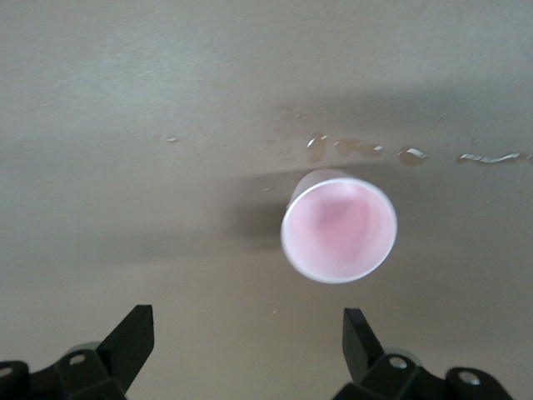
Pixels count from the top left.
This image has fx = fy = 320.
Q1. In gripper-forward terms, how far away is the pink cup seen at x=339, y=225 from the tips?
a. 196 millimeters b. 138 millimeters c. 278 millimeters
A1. b. 138 millimeters

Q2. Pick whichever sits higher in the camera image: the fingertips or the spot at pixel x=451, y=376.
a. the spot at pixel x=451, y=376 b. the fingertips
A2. b. the fingertips

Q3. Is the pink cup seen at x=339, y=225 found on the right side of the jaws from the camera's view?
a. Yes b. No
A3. a. Yes

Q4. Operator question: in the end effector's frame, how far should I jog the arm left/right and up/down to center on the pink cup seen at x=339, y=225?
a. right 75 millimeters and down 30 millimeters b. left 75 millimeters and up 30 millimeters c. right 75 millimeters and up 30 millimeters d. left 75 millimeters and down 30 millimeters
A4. c. right 75 millimeters and up 30 millimeters

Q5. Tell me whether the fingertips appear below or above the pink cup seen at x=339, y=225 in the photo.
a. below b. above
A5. a. below

